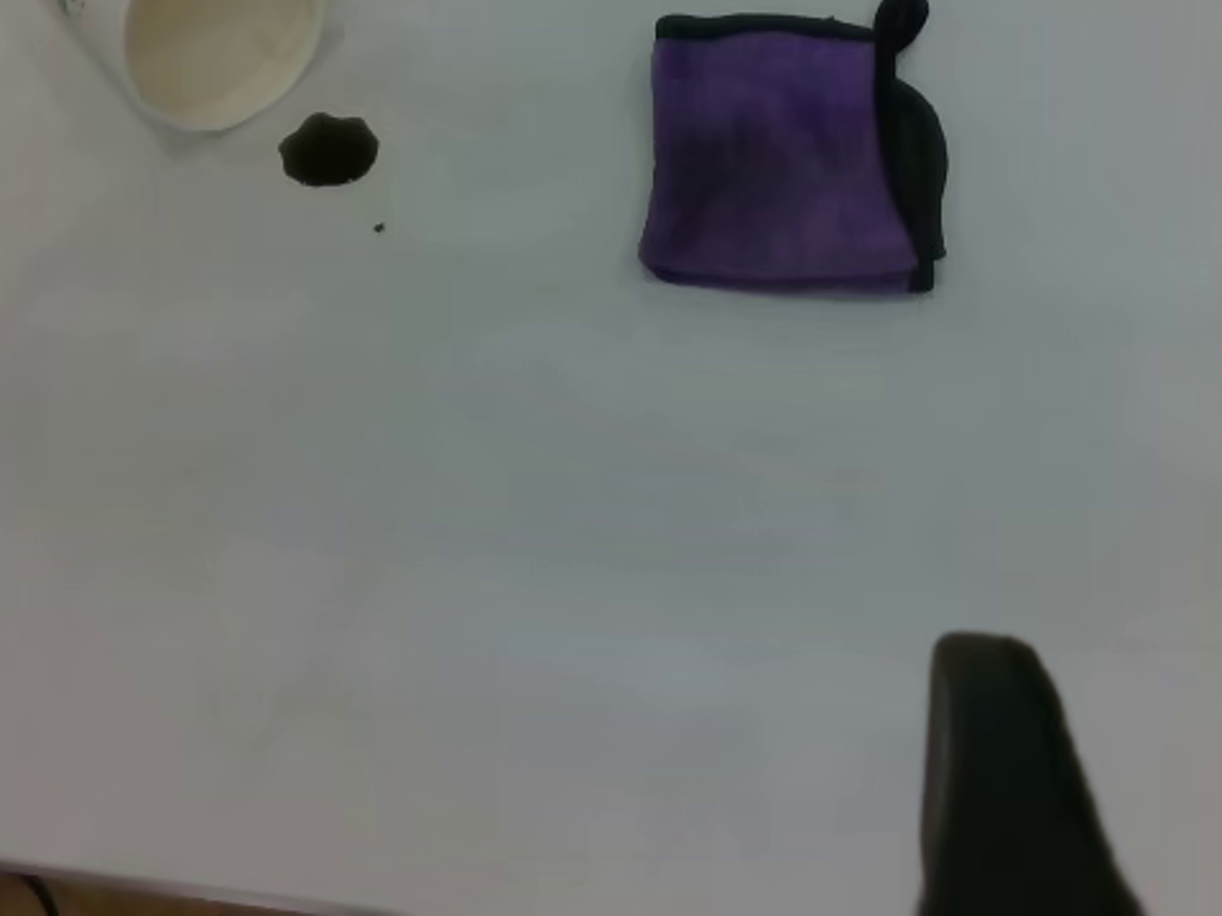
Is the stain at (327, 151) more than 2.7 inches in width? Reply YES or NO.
NO
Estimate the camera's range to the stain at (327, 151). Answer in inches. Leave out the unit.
24.0
